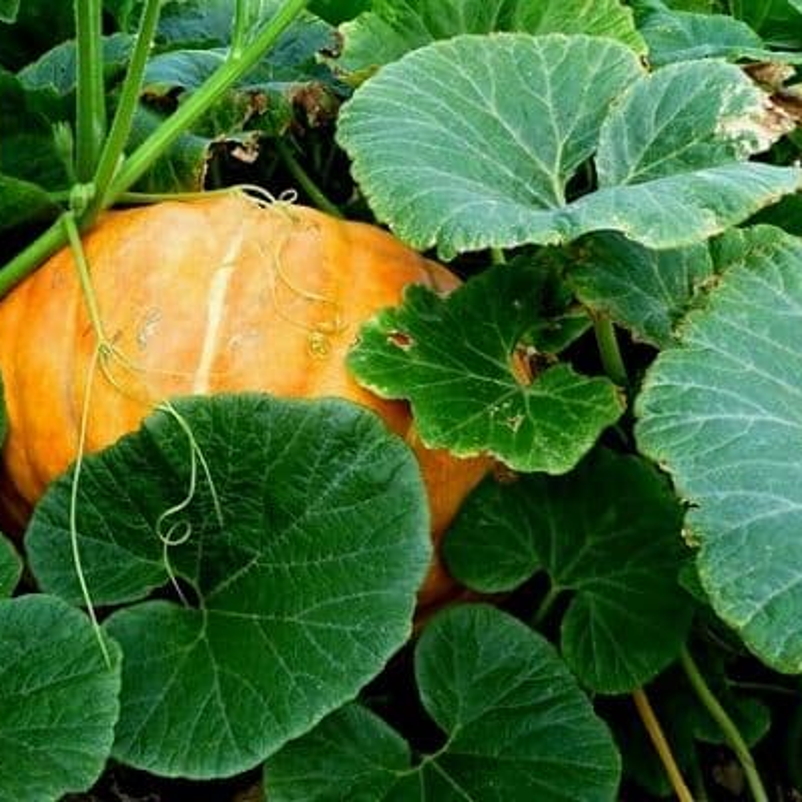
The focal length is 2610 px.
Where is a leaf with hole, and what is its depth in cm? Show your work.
Position in the image: (239, 572)
Opposite edges: (115, 756), (371, 416)
Size in the image = √((371 - 115)² + (756 - 416)²) = 426 px
Actual size ≈ 26.4 cm
Distance = focal length · actual size / size in the image = 2610 · 26.4 / 426 = 161.7 cm
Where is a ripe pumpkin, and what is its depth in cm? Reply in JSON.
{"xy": [205, 331], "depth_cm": 171.9}
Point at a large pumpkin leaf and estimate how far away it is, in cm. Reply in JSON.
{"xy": [538, 139], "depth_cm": 170.6}
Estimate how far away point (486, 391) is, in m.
1.670
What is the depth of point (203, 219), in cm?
178.6
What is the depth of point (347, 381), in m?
1.709
